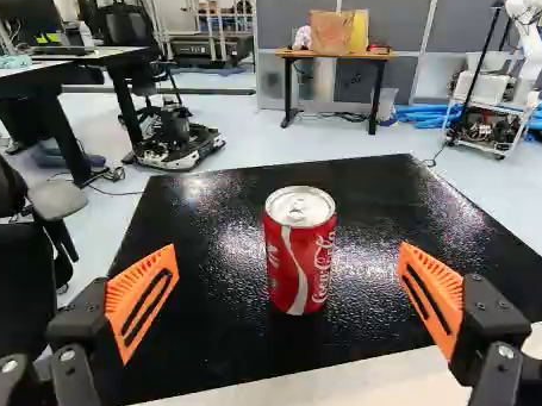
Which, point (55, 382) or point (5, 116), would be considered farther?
point (5, 116)

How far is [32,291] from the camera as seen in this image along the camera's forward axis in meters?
0.696

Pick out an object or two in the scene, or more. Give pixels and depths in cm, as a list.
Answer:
- desk (50, 70): 150.9 cm
- red drink can (301, 257): 21.2 cm

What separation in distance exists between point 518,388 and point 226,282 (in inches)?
9.13

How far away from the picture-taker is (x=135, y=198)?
1.881 metres

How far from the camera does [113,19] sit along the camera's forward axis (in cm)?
209.6

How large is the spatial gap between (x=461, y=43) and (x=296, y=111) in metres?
1.745

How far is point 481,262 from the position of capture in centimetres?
29.6

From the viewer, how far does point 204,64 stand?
526.5 centimetres

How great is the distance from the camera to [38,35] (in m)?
1.719

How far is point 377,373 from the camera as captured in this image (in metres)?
0.211

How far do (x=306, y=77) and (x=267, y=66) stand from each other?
457mm

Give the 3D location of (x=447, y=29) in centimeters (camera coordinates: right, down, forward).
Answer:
(166.2, -164.1, 251.8)

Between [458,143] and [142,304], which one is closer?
[142,304]

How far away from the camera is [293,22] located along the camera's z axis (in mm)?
2647

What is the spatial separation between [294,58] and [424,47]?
1.326m

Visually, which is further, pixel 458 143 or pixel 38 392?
pixel 458 143

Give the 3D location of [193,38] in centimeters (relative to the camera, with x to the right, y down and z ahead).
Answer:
(-139.5, -297.0, 509.4)
